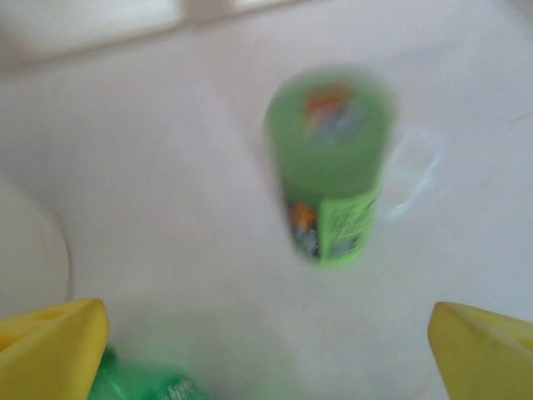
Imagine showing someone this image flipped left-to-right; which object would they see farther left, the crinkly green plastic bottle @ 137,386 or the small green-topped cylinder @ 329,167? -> The small green-topped cylinder.
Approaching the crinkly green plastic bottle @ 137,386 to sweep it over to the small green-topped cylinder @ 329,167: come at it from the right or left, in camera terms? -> Left.
